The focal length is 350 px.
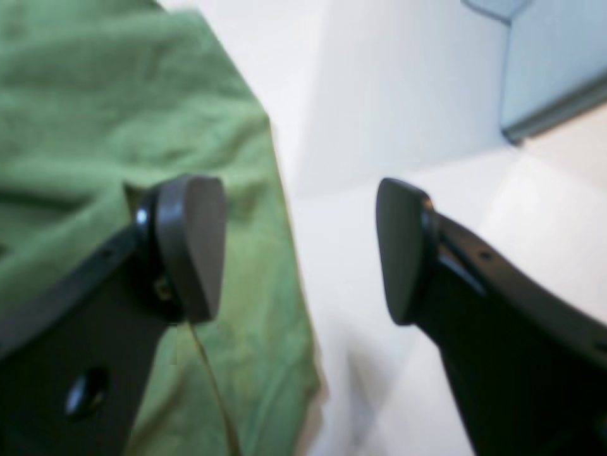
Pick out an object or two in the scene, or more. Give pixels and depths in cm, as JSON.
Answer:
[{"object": "t-shirt", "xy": [52, 145], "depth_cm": 17.7}, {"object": "bare table", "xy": [387, 95], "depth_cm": 25.6}]

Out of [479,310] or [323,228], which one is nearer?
[479,310]

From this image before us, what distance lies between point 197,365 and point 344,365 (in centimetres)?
8.9

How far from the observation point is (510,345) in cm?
6.3

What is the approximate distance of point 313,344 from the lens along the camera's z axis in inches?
8.40

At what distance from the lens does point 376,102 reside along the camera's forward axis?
0.252m

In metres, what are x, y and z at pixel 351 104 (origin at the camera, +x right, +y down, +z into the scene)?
(0.034, -0.087, 0.247)

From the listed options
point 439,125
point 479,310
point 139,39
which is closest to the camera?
point 479,310

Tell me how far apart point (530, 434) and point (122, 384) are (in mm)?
81

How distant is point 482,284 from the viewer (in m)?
0.069

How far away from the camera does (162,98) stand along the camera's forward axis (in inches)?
7.72

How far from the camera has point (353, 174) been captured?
0.783ft

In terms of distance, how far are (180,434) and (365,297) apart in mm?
132

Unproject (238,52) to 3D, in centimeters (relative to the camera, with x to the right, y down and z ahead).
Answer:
(-4.3, -11.7, 23.1)

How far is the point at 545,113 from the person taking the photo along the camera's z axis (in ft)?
0.788

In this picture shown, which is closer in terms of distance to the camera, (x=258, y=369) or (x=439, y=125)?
(x=258, y=369)

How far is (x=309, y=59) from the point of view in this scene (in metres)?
0.244

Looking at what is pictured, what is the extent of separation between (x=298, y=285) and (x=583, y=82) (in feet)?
0.700
